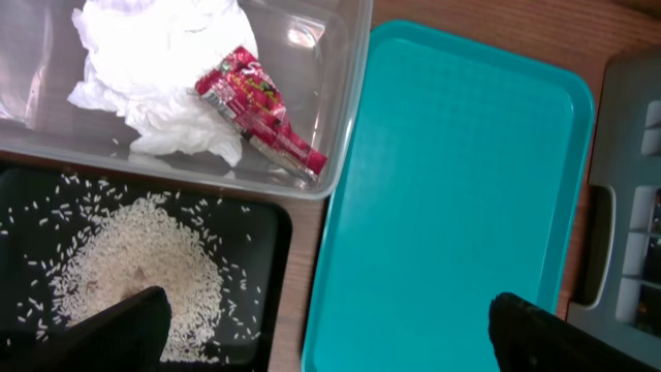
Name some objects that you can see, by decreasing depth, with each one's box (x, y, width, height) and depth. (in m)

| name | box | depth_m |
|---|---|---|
| teal plastic tray | [302, 22, 292, 350] | 0.388 |
| clear plastic container | [0, 0, 372, 199] | 0.342 |
| black tray | [0, 168, 292, 203] | 0.342 |
| white rice pile | [50, 195, 172, 168] | 0.317 |
| red snack wrapper | [195, 47, 132, 131] | 0.293 |
| crumpled white tissue | [68, 0, 189, 166] | 0.287 |

